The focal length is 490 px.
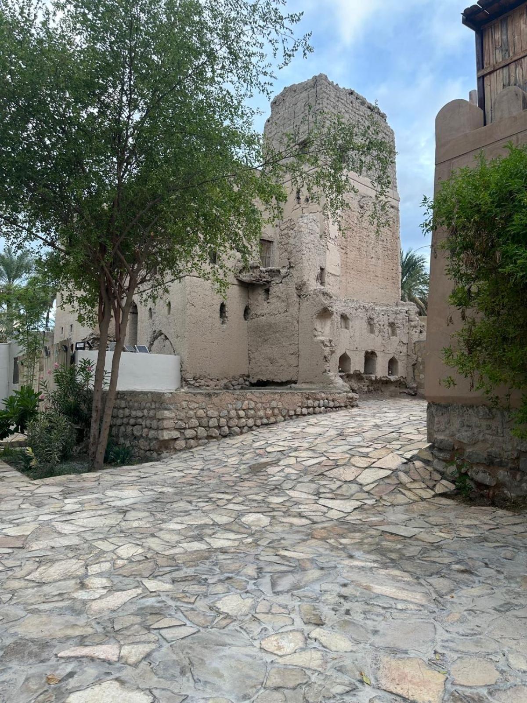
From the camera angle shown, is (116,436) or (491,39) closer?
(491,39)

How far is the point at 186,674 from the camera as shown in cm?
242

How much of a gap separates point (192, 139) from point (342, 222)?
34.3ft

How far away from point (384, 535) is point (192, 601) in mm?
2338

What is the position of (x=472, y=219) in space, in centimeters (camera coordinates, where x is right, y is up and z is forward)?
(194, 123, 459)

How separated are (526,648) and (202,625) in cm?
182

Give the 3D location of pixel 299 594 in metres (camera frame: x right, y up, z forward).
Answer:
(0.25, -1.68, 3.41)

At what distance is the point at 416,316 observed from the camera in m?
17.6

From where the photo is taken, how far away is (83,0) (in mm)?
7676

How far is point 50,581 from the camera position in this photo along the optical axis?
11.9 ft

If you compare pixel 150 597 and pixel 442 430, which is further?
pixel 442 430

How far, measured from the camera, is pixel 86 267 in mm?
9312

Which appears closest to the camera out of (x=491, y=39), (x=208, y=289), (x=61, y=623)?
(x=61, y=623)

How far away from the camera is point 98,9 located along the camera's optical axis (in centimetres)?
768

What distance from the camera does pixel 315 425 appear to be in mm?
10180

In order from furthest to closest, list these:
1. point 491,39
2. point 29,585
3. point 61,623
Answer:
point 491,39 > point 29,585 > point 61,623

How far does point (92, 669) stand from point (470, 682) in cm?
184

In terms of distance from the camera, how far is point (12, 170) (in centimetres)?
799

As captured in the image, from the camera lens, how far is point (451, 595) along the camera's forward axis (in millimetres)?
3473

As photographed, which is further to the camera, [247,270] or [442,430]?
[247,270]

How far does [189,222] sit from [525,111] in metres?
5.41

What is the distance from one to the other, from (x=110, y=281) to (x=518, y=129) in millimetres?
6963

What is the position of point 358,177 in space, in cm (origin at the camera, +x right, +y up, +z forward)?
(354, 649, 1842)
